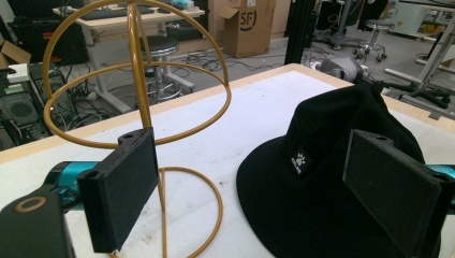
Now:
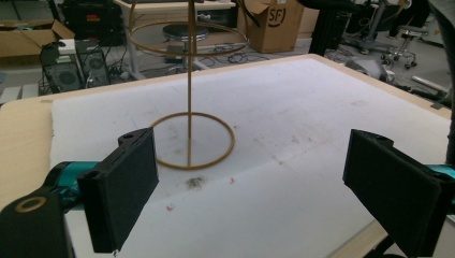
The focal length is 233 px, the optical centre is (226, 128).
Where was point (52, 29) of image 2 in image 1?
[1, 52]
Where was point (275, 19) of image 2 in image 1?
[246, 23]
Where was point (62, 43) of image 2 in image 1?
[12, 70]
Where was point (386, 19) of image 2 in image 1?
[352, 12]
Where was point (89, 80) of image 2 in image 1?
[50, 108]
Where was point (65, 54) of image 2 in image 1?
[17, 82]
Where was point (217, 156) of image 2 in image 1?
[201, 238]
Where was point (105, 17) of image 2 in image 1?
[65, 34]
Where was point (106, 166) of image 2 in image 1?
on the gripper
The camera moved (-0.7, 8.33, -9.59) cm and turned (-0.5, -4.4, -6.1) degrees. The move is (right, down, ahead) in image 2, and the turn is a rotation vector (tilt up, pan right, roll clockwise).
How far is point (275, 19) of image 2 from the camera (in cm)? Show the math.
Same point in image 1: (246, 23)
Lens distortion: small
Without the rotation = (246, 23) rotated by (0.5, 4.4, 6.1) degrees = (276, 23)
Parallax in y = 23 - 19 = 4 px, too small to triangulate
Depth by eye ≈ 263.7 cm
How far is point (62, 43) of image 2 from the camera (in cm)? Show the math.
Same point in image 1: (12, 70)
Lens distortion: small
Without the rotation = (12, 70) rotated by (0.5, 4.4, 6.1) degrees = (49, 51)
Parallax in x = 49 - 62 = -13 px
Pixels from centre = 49 - 226 = -177 px
Depth = (focal length × move right - pixels from centre × move ahead) / parallax = (233 × (-0.7) - (-177) × (-9.59)) / (-13) = (-163.1 - 1697.43) / (-13) = -1860.53 / (-13) = 143.1 cm
